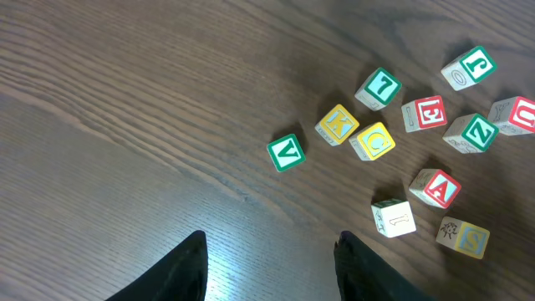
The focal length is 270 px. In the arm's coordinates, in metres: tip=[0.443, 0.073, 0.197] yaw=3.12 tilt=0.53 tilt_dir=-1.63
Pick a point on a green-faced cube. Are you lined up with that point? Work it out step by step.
Green-faced cube: at (471, 134)
Going straight down, the gripper lands at: (263, 196)
Error right in the picture ~ 0.209 m
Error up in the picture ~ 0.067 m
Picture right, in the arm's axes = (cos(yaw), sin(yaw)) = (cos(3.12), sin(3.12)) = (-1.000, 0.022)
Picture up, in the arm's axes = (-sin(yaw), cos(yaw)) = (-0.022, -1.000)
Move = error right * picture right + error up * picture up = 0.209 * (-1.000, 0.022) + 0.067 * (-0.022, -1.000) = (-0.210, -0.062) m
Goal = tip + move = (0.443, 0.073) + (-0.210, -0.062) = (0.233, 0.011) m
Distance to move = sqrt((-0.210)**2 + (-0.062)**2) = 0.219 m
Lined up (within 0.02 m)? 0.219 >= 0.02, so no
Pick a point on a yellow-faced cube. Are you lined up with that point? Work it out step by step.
Yellow-faced cube: at (337, 125)
Going straight down, the gripper lands at: (263, 196)
Error right in the picture ~ 0.072 m
Error up in the picture ~ 0.074 m
Picture right, in the arm's axes = (cos(yaw), sin(yaw)) = (cos(3.12), sin(3.12)) = (-1.000, 0.022)
Picture up, in the arm's axes = (-sin(yaw), cos(yaw)) = (-0.022, -1.000)
Move = error right * picture right + error up * picture up = 0.072 * (-1.000, 0.022) + 0.074 * (-0.022, -1.000) = (-0.074, -0.072) m
Goal = tip + move = (0.443, 0.073) + (-0.074, -0.072) = (0.369, 0.001) m
Distance to move = sqrt((-0.074)**2 + (-0.072)**2) = 0.103 m
Lined up (within 0.02 m)? 0.103 >= 0.02, so no
